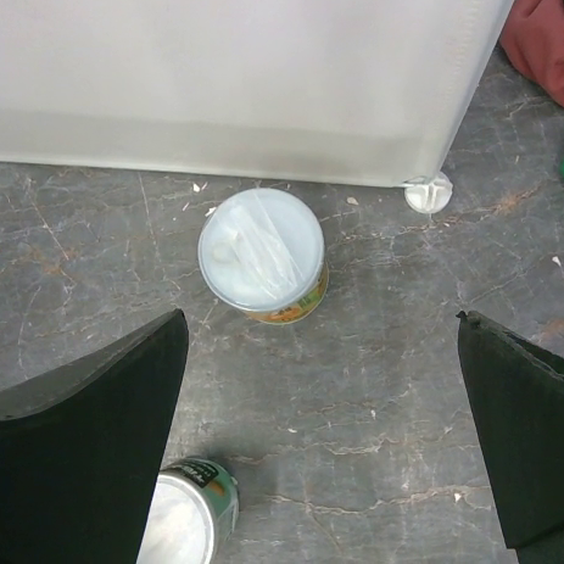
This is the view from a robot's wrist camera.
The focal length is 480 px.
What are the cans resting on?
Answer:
The cans are resting on a grey, marbled surface with cracks in it.
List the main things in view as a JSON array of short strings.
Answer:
["can with a yellow and orange label", "can with a green label", "large white panel or box side", "small round white foot", "red item at the edge", "two black gripper fingers", "grey marbled surface"]
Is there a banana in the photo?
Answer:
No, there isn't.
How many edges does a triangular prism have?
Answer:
A triangular prism has nine edges.
What does the yellow-labelled can at (262, 253) measure across?
Answer:
Approx. 7.6 cm
